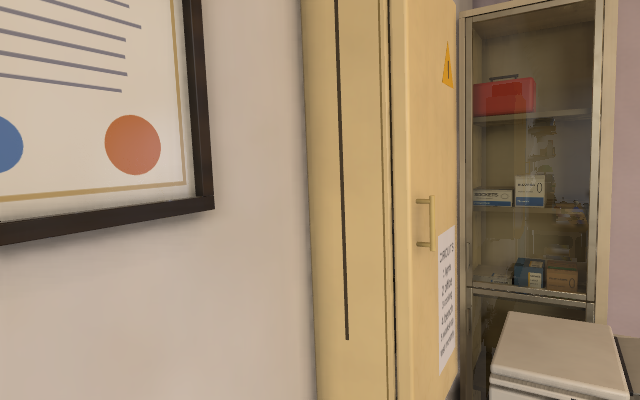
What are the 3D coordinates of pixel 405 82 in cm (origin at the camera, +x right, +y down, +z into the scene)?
(11.0, -15.2, 51.7)

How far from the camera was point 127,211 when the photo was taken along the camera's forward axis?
337 mm

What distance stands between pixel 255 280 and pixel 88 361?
0.702 feet

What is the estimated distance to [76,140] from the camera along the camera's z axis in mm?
312

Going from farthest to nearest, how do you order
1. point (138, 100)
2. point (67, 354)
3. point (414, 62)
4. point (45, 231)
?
1. point (414, 62)
2. point (138, 100)
3. point (67, 354)
4. point (45, 231)

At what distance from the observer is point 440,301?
674 mm

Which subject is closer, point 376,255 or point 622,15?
point 376,255

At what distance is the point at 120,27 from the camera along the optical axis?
1.119ft

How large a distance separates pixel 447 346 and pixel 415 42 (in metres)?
0.521

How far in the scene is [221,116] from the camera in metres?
0.457

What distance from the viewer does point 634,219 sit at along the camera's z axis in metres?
1.482

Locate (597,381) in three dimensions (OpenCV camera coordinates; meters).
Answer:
(0.584, 0.382, 0.843)

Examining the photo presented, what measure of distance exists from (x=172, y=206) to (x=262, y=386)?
29.2cm

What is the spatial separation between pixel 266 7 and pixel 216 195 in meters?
0.260

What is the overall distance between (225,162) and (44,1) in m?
0.220

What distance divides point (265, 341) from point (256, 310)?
0.050m

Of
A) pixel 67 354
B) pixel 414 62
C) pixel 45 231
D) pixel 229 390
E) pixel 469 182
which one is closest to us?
pixel 45 231

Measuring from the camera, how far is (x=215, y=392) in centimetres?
45.7

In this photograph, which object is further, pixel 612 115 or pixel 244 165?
pixel 612 115

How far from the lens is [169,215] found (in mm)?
373

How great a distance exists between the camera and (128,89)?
13.72 inches

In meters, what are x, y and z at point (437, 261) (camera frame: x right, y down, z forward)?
(0.192, 0.100, 0.654)

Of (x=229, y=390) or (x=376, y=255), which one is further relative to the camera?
(x=376, y=255)
